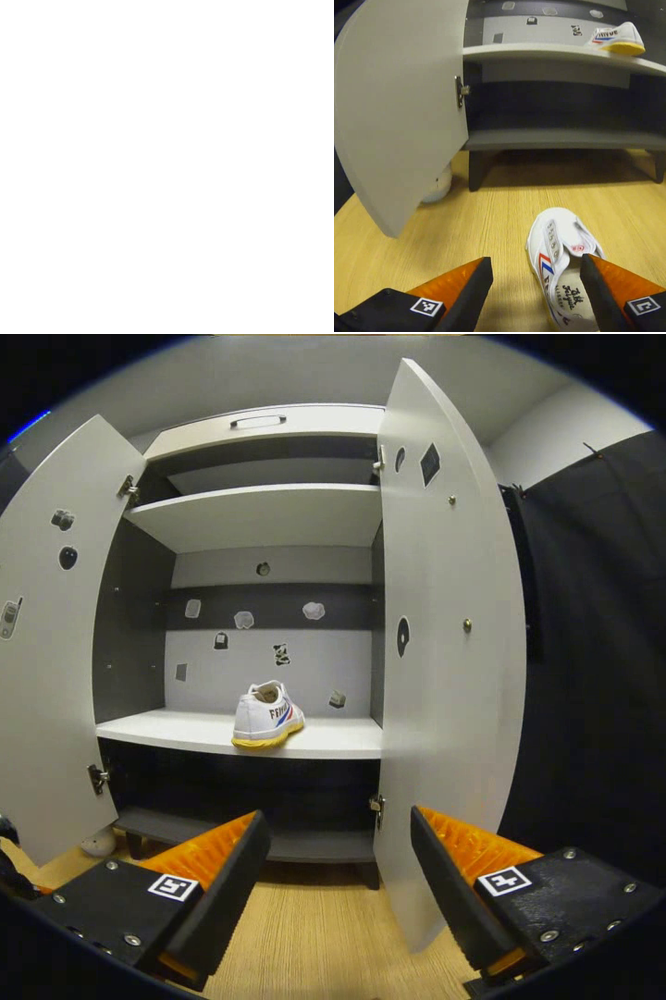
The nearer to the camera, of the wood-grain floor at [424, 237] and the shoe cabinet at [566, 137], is the wood-grain floor.
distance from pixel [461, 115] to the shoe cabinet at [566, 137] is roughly 20 cm
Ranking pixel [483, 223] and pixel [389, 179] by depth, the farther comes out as pixel [483, 223].
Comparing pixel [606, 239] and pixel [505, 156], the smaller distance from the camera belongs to pixel [606, 239].
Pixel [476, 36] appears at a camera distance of 42 cm.
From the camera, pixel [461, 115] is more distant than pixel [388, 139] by 17 cm.
